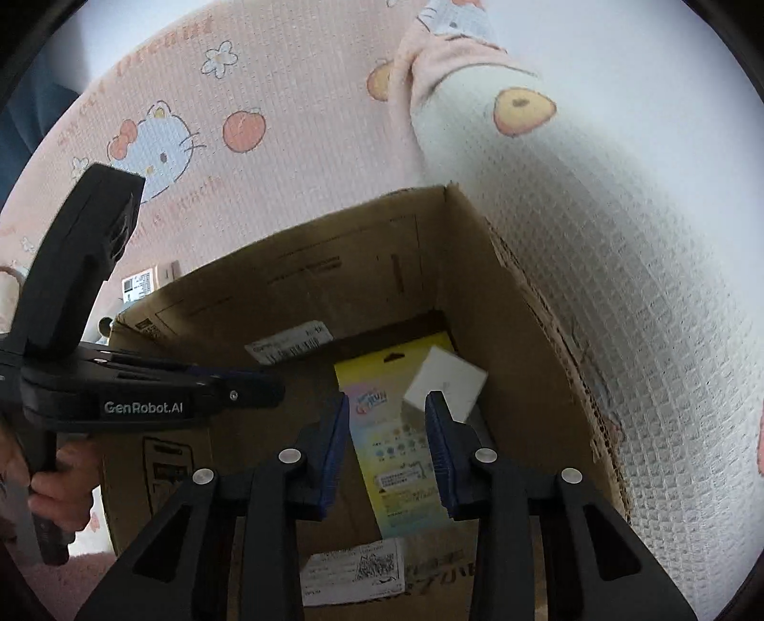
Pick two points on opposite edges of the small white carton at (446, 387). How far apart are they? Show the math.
Actual size ≈ 4.9 cm
Edges: (417, 372), (476, 402)
Size in the image = √((476 − 417)² + (402 − 372)²) = 66 px
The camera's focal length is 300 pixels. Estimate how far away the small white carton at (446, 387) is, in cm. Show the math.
Depth = focal length × actual size / size in the image = 300 × 4.9 / 66 = 22.3 cm
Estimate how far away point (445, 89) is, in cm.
20.9
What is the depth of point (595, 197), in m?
0.130
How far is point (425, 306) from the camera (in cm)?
29.0
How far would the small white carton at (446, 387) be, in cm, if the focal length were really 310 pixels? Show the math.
Depth = focal length × actual size / size in the image = 310 × 4.9 / 66 = 23.0 cm
